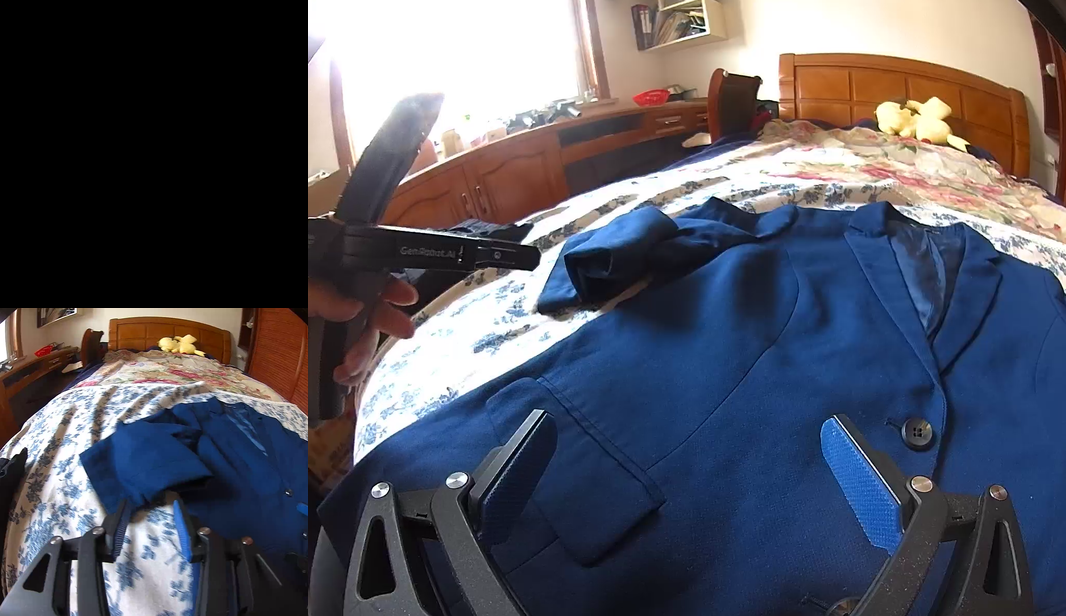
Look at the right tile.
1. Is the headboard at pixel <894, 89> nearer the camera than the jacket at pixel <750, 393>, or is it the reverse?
jacket
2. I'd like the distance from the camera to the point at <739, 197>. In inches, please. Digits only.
19.9
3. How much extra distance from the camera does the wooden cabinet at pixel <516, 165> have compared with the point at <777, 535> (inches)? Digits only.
32.8
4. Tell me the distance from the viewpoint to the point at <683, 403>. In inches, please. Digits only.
6.4
